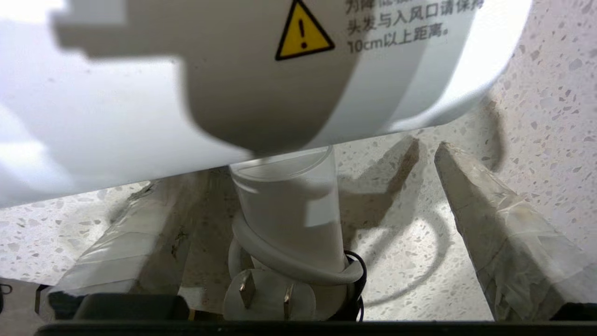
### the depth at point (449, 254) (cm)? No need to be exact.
19 centimeters.

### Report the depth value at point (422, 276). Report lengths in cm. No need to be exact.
19 centimeters.

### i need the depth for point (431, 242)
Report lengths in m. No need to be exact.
0.18 meters.

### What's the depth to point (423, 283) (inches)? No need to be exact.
8 inches.

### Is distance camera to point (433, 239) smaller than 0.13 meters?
Nope.

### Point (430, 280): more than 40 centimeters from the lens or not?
Nope.

